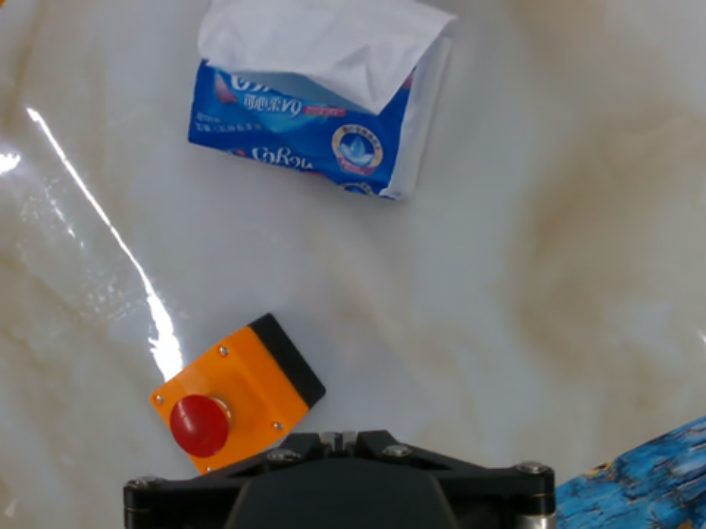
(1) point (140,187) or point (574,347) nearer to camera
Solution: point (574,347)
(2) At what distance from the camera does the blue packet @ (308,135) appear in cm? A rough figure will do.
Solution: ~37 cm
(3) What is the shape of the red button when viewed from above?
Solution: Round
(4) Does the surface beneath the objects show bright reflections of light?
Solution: Yes, it does.
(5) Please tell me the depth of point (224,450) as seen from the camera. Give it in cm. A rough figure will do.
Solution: ~42 cm
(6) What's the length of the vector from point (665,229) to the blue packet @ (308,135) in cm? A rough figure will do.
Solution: ~20 cm
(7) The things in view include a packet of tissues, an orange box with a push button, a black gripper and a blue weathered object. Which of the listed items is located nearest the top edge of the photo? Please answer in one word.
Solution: Tissues
